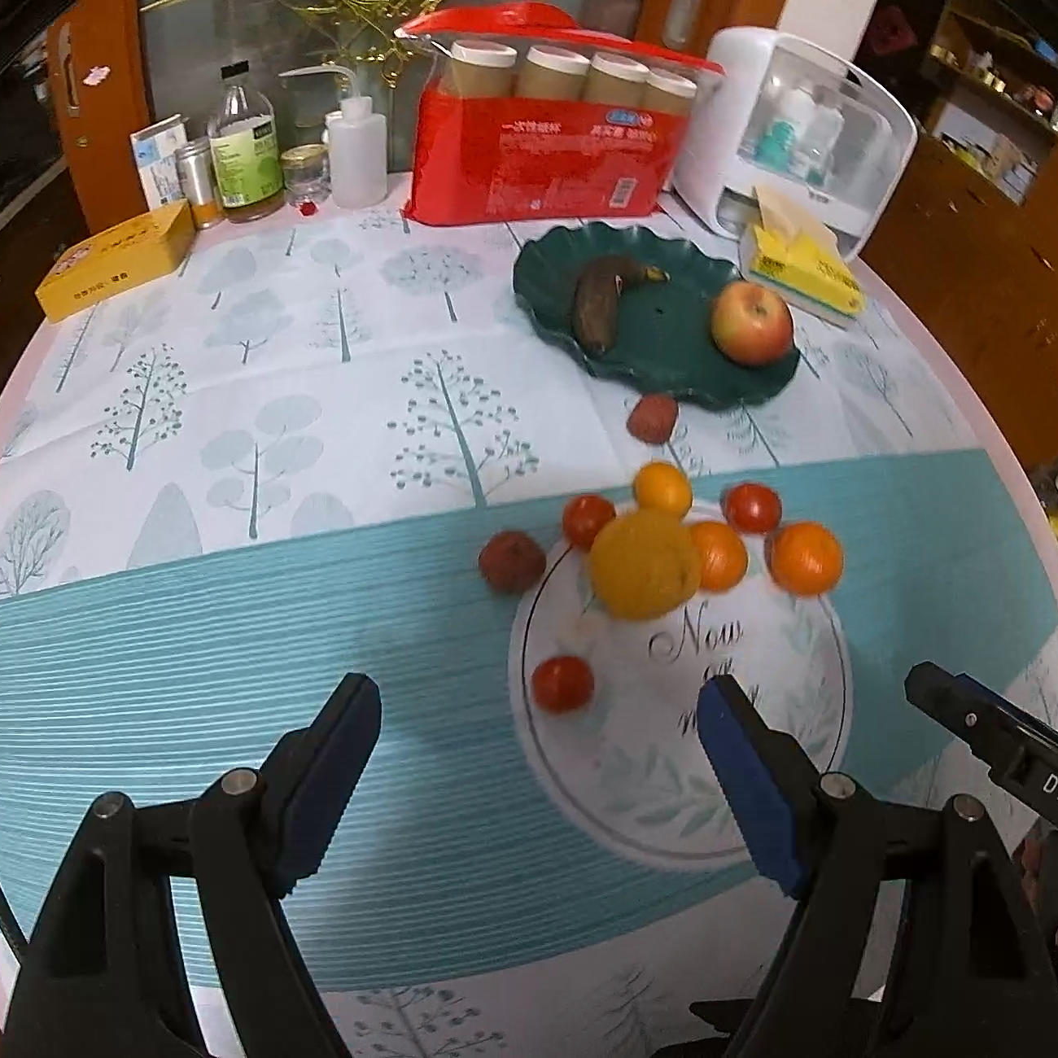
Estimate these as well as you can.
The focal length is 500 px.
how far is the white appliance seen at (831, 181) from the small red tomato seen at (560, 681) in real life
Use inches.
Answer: 25.0 in
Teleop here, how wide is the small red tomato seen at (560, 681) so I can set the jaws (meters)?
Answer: 0.028 m wide.
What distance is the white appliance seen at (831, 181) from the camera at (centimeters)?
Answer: Around 39.5 cm.
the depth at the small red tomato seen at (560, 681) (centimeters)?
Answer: About 21.3 cm.
